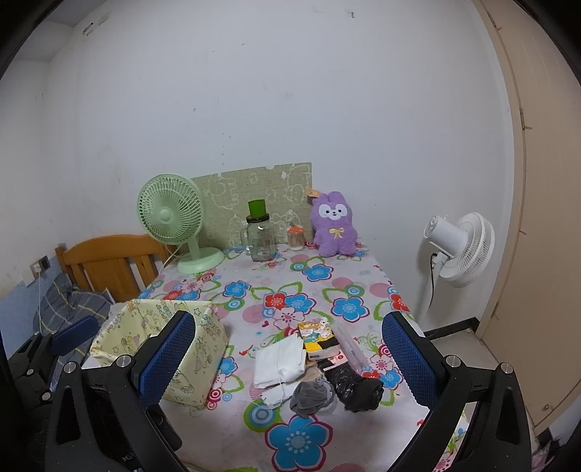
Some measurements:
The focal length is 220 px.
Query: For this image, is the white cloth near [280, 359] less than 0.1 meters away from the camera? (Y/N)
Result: N
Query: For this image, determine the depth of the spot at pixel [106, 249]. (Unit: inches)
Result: It's about 31.7 inches away.
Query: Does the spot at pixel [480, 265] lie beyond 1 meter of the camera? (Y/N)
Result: N
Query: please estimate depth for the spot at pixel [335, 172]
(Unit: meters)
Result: Roughly 0.730 meters from the viewpoint.
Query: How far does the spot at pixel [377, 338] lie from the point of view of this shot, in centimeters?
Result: 35.8 centimeters from the camera.
